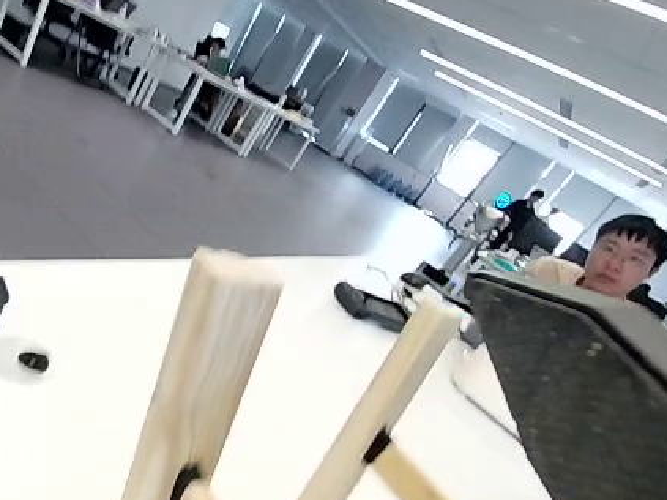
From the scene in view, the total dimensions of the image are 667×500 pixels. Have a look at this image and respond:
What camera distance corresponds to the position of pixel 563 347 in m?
0.078

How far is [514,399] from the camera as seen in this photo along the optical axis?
8.8 cm

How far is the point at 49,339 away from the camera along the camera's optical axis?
14.47 inches

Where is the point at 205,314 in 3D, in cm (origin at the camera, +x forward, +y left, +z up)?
(12.3, 3.4, -1.7)

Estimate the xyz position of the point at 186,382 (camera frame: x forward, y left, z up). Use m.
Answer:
(0.132, 0.042, -0.038)

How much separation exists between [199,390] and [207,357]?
0.51 inches

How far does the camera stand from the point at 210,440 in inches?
5.79

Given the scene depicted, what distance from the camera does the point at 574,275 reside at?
156.4 centimetres

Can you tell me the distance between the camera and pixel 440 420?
70.5cm

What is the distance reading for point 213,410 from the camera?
0.141 metres

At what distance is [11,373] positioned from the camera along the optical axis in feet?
1.047

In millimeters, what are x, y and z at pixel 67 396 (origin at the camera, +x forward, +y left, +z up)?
(329, 198, -109)

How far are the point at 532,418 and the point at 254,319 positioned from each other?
0.073 meters

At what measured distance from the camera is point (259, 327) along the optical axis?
0.134 metres
